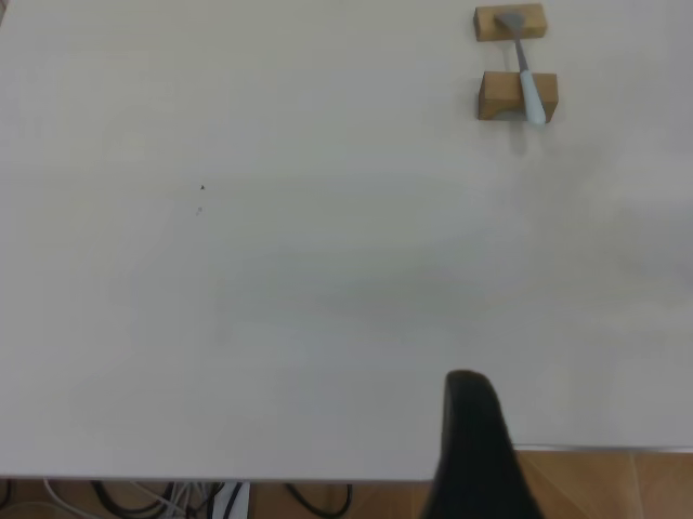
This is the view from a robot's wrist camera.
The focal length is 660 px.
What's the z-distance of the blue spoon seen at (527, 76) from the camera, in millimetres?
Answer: 550
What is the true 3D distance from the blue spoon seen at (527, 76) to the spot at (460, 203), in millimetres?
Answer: 120
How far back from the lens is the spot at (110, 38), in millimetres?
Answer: 637
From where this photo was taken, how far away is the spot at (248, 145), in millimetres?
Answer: 575
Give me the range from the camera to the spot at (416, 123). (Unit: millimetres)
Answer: 579
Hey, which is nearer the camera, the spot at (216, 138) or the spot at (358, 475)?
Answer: spot at (358, 475)
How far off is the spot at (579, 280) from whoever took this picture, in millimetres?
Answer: 505
